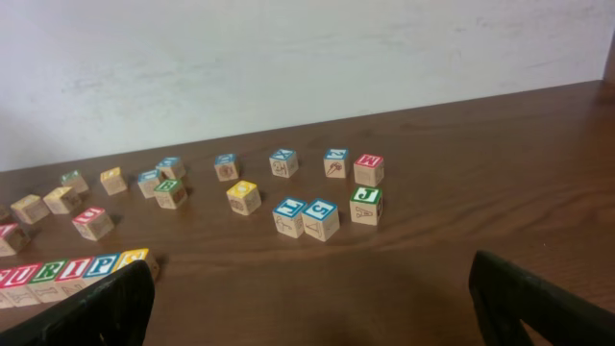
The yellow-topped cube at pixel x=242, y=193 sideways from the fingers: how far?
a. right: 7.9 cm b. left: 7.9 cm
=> b
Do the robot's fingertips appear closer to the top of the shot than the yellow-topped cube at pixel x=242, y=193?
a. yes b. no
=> b
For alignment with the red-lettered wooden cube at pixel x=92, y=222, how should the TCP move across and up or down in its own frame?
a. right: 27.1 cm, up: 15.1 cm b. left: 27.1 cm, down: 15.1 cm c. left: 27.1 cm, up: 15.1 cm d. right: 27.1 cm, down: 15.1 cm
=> b
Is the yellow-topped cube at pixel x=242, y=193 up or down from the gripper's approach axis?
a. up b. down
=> b
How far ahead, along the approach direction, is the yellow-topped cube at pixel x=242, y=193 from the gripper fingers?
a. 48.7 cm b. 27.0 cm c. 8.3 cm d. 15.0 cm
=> b
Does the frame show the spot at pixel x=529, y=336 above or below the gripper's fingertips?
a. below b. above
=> a
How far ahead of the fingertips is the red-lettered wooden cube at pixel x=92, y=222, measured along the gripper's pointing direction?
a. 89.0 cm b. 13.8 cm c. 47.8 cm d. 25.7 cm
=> d
